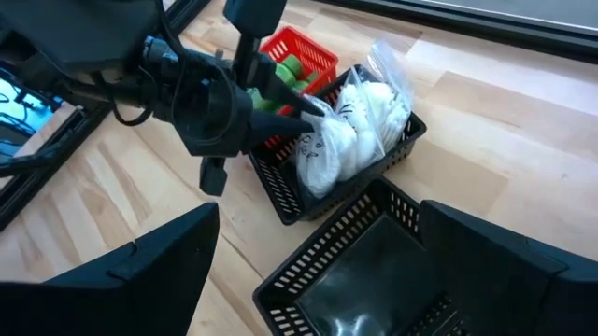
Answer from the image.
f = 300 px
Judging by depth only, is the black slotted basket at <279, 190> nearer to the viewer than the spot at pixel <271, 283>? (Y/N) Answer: N
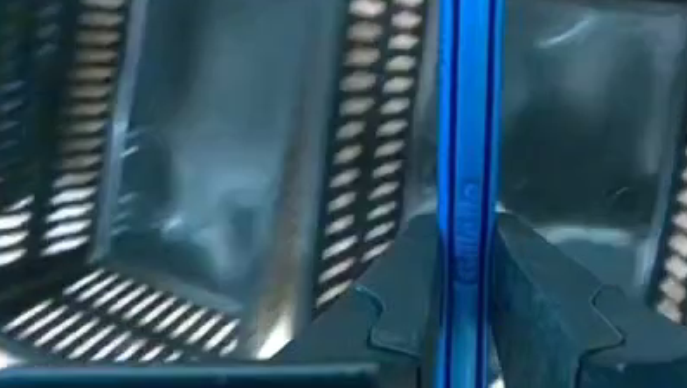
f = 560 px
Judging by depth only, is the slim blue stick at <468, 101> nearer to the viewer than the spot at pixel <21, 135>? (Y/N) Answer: Y
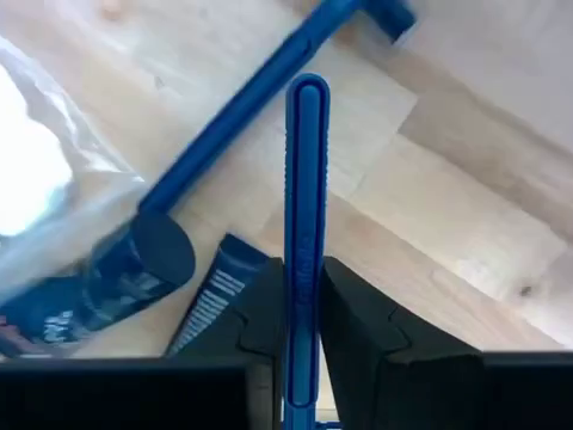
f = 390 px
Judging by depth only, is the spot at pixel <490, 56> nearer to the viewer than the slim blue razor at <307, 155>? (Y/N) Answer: N
